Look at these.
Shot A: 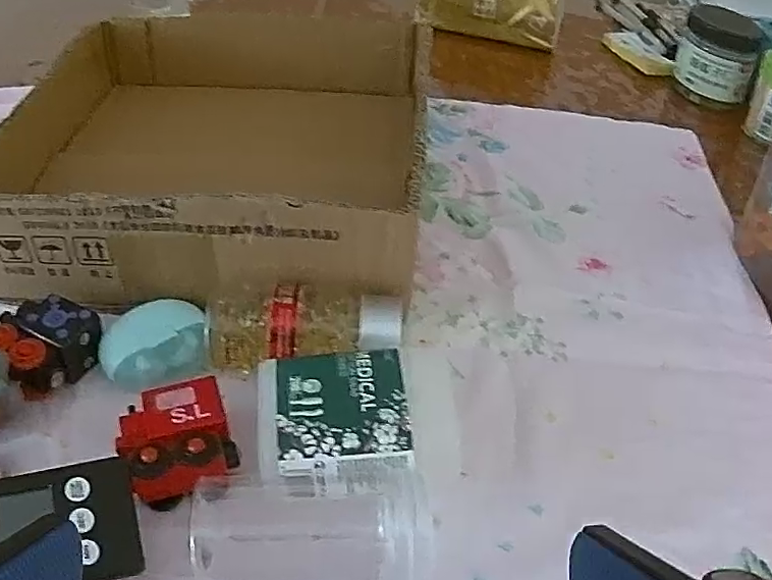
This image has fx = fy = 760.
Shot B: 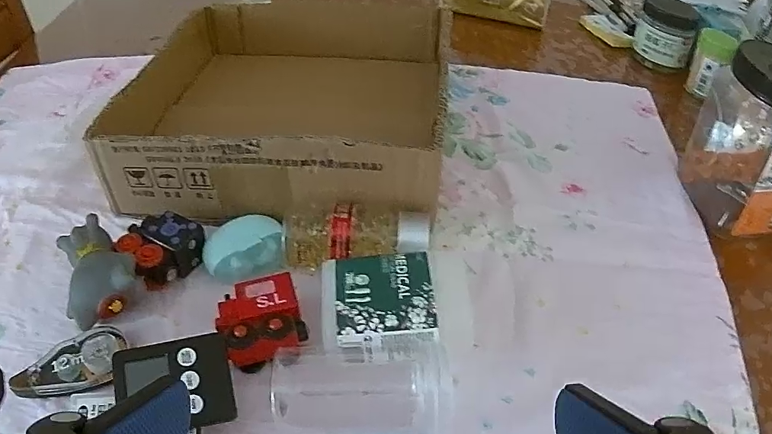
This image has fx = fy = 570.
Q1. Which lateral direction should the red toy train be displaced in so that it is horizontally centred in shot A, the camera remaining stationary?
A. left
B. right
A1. B

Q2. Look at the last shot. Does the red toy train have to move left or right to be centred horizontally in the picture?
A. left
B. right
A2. B

